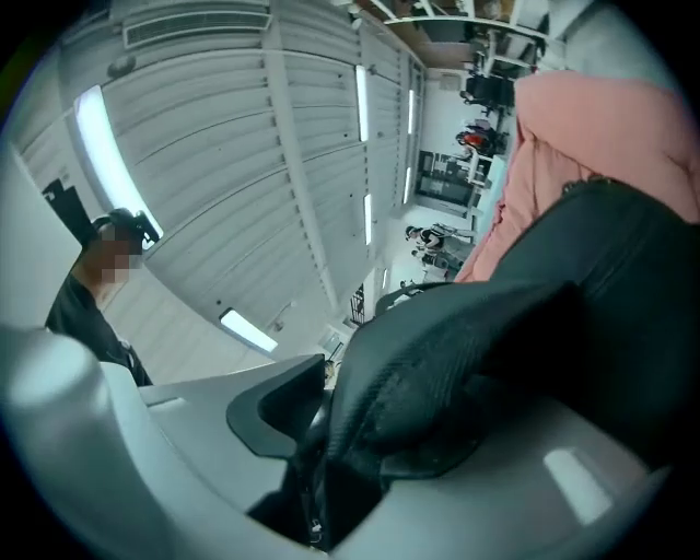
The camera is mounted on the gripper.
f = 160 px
- depth at the spot at pixel 246,277: 2.0 m
- the spot at pixel 322,220 camera range: 2.8 m
- camera range to the spot at pixel 354,218: 3.8 m
- depth at the spot at pixel 272,189: 1.8 m
